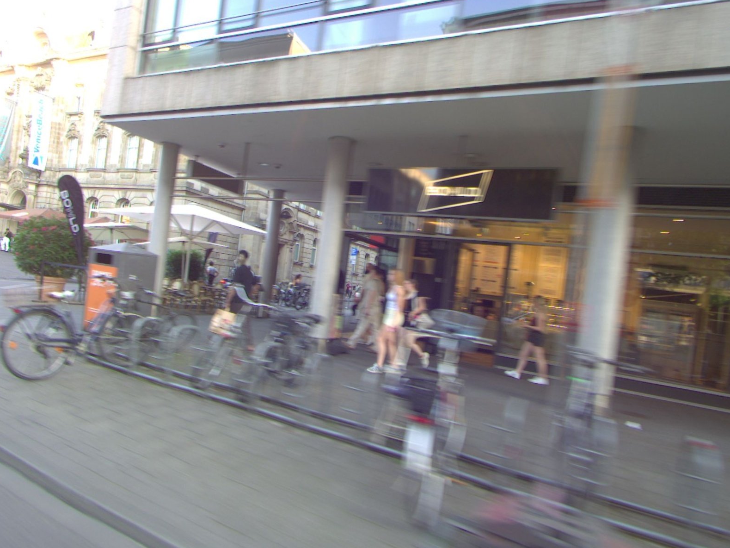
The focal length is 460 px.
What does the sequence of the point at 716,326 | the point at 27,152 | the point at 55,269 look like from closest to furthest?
1. the point at 55,269
2. the point at 716,326
3. the point at 27,152

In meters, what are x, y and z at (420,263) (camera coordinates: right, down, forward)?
(1.92, -0.35, 16.17)

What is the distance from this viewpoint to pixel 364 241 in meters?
13.2

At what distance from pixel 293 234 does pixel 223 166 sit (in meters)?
30.0

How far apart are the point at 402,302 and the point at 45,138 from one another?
43182 mm

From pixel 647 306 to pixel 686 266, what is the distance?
53.4 inches

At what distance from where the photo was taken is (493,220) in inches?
274

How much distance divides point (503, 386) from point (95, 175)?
3859 cm

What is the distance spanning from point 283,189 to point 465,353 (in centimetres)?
1085

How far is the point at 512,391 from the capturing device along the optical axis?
24.1 feet

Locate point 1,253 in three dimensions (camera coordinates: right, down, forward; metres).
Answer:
(-24.33, -1.29, 29.12)

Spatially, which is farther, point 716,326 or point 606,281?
point 716,326

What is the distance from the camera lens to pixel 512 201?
6.87 meters

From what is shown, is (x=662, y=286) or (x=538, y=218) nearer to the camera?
(x=538, y=218)

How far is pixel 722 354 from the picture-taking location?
1189 cm

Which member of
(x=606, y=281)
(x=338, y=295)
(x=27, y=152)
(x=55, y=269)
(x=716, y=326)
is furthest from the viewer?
(x=27, y=152)

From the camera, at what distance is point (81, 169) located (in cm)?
3720

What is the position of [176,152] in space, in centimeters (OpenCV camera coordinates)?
(-422, -260, 1003)

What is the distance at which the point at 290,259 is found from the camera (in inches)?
1627

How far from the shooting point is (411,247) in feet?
39.5

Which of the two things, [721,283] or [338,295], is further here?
[721,283]

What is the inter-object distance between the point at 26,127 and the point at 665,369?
50.0 meters

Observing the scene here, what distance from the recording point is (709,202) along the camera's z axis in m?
8.72
